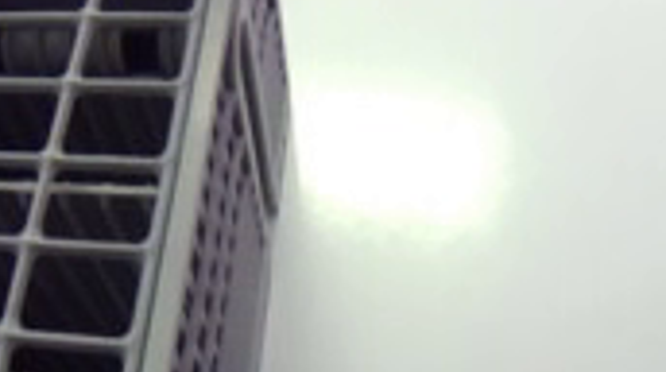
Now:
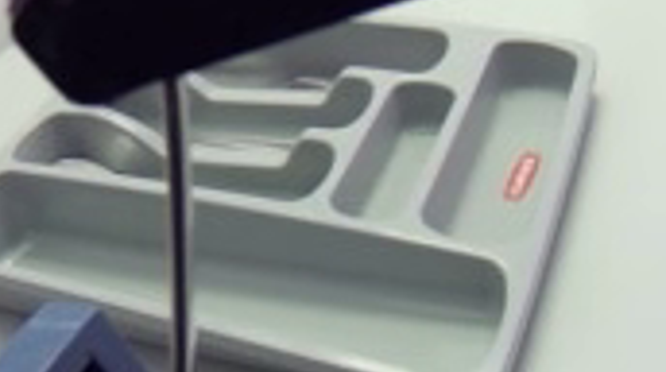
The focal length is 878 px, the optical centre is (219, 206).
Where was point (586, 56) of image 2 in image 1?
out of view
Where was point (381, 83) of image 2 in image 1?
out of view
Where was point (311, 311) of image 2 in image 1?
out of view
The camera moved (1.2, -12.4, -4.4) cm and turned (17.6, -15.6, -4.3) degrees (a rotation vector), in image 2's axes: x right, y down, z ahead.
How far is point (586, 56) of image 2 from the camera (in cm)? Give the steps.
Same point in image 1: out of view, so can't triangulate
Depth by eye ≈ 51.9 cm
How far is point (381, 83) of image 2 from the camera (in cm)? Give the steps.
Same point in image 1: out of view, so can't triangulate
Depth by eye ≈ 53.5 cm
